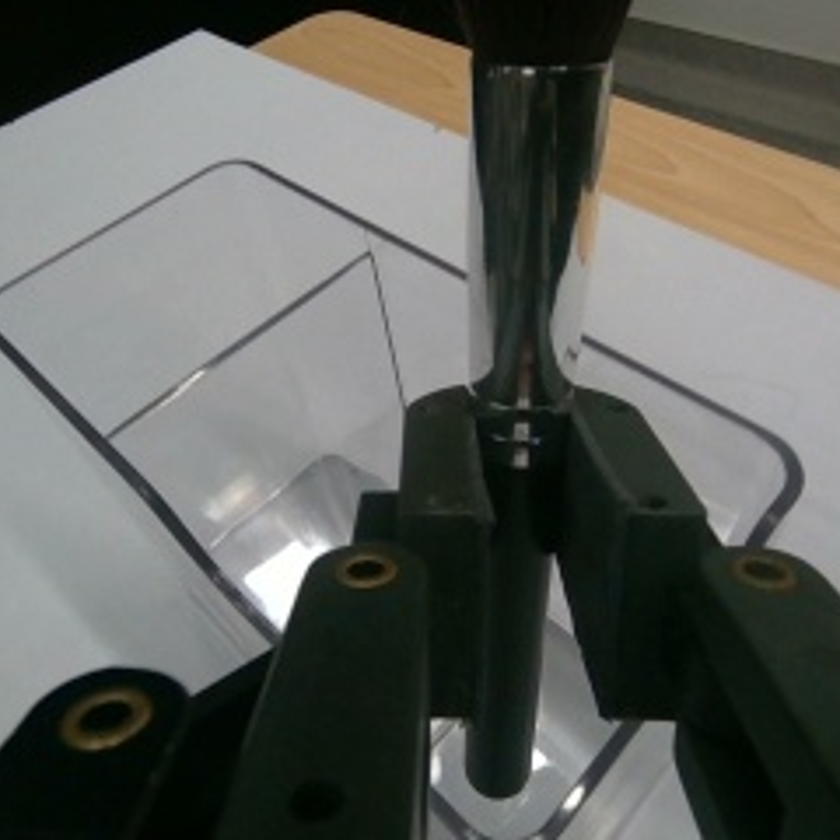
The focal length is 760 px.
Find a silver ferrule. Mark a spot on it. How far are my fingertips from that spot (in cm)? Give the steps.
Where the fingertips would meet: pixel (503, 463), depth ≈ 11.2 cm
Silver ferrule: pixel (540, 106), depth ≈ 7.6 cm
Ahead = object depth - fingertip depth = 7.6 - 11.2 = -3.6 cm
Right of the fingertips ≈ 0.1 cm
Down from the fingertips ≈ -3.8 cm
Straight-line distance = √(ahead² + right² + down²) = √((-3.6)² + 0.1² + (-3.8)²) = 5.2 cm
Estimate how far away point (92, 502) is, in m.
0.233
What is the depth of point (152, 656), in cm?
19.8
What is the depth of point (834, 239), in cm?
30.6
